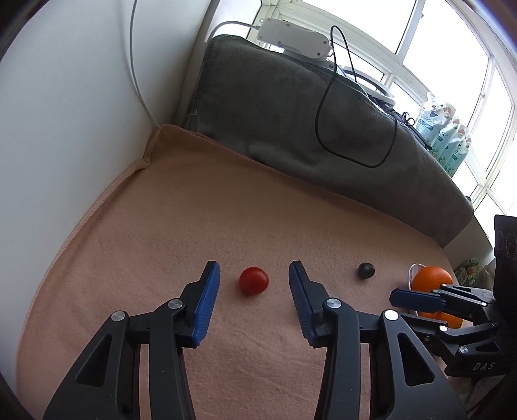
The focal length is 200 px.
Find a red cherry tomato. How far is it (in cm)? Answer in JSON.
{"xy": [254, 280], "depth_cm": 16.2}
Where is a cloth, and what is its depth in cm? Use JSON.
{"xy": [161, 226], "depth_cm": 18.6}
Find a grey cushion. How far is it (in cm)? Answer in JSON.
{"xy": [290, 113], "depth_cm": 27.4}
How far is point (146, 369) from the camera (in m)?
0.091
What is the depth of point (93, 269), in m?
0.123
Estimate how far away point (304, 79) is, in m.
0.239
